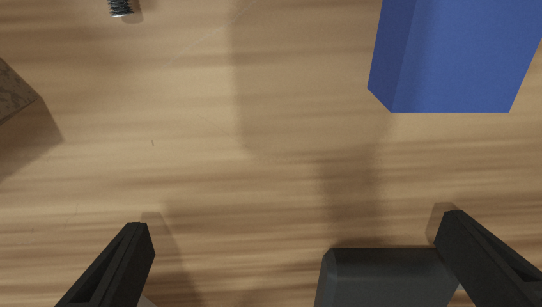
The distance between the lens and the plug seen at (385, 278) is 94 mm.
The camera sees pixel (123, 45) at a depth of 69 mm.
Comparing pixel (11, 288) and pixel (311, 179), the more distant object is pixel (11, 288).
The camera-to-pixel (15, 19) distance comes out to 66 mm.
